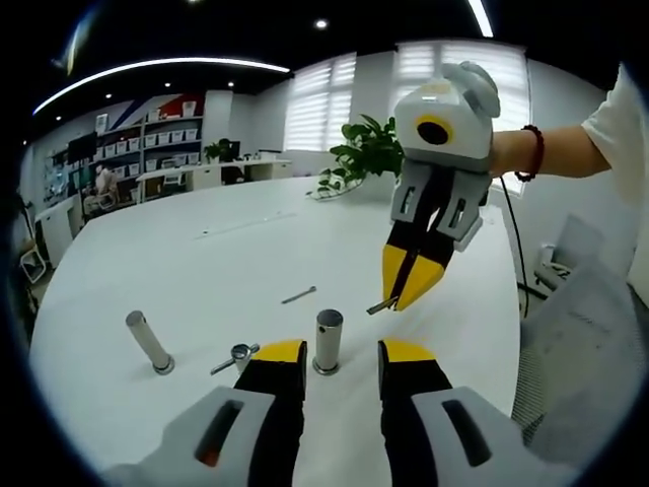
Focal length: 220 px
is the camera less than 8000 mm away from the point at (308, 99)
Return a boolean.
Answer:
True
How far is the point at (465, 302) located from the point at (202, 248)?
Answer:
Approximately 467 mm.
How far from the point at (169, 171) is the point at (156, 280)?
Answer:
Approximately 3233 mm.
Figure out whether the point at (465, 302) or the point at (220, 301) is nearer the camera.
Answer:
The point at (220, 301).
How far do you reckon the point at (308, 99) is from the point at (220, 301)?
Answer:
Approximately 4181 mm.
Quick sanity check: the point at (202, 248) more than 700 mm out from the camera? Return a boolean.
Answer:
False
